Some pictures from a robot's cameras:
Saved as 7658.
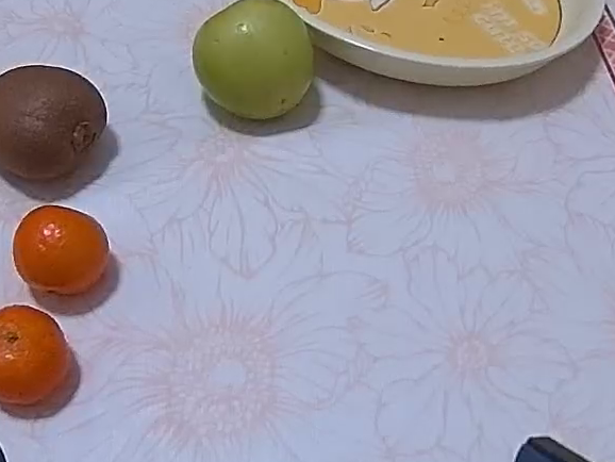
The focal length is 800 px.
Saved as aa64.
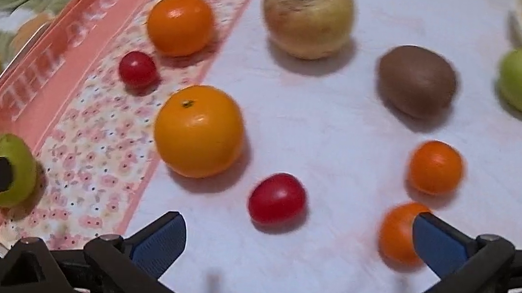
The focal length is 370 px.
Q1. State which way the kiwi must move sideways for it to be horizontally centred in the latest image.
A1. Left.

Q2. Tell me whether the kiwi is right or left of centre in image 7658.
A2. Left.

